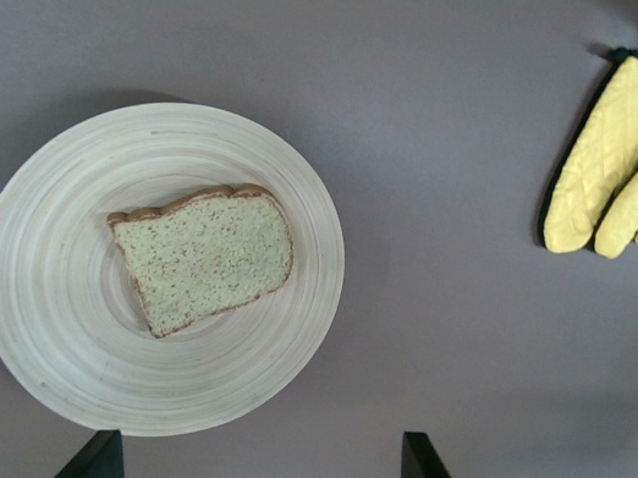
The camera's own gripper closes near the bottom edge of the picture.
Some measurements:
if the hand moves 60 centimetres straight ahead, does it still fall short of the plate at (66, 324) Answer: nope
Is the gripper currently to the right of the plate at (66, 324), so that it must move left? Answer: yep
